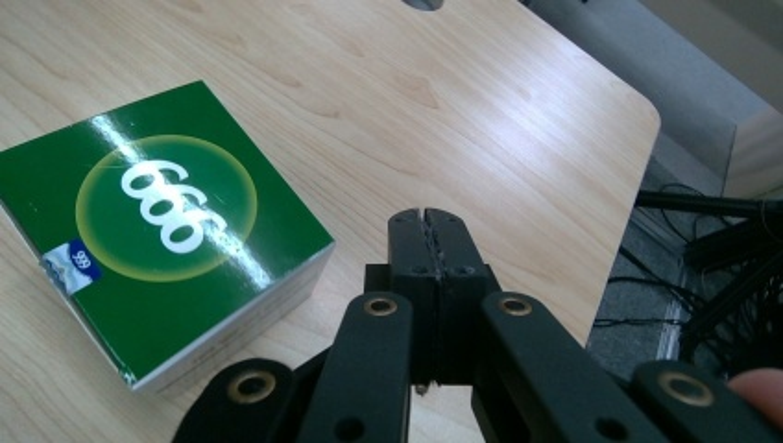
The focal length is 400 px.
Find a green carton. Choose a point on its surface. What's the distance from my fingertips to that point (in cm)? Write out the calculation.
Where the fingertips would meet: at (422, 244), depth ≈ 11.2 cm
Green carton: at (180, 244), depth ≈ 12.8 cm
Ahead = object depth - fingertip depth = 12.8 - 11.2 = 1.6 cm
Right of the fingertips ≈ -7.6 cm
Down from the fingertips ≈ 0.1 cm
Straight-line distance = √(ahead² + right² + down²) = √(1.6² + (-7.6)² + 0.1²) = 7.8 cm
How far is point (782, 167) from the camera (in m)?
1.263
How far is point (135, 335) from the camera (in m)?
0.114
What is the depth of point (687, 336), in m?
1.029
